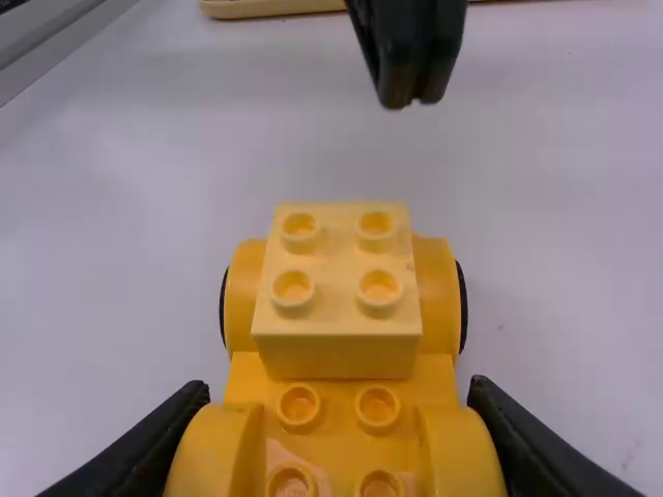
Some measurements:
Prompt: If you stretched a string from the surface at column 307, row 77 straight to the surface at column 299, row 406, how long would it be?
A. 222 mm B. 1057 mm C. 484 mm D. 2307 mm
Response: A

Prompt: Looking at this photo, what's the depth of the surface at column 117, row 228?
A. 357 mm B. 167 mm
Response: B

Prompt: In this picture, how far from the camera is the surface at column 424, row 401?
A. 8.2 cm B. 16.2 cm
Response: A

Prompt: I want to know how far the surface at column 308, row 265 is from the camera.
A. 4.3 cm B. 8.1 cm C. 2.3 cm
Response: B

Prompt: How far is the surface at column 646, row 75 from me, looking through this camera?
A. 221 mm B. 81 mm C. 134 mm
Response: A

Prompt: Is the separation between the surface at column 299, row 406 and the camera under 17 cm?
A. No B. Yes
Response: B

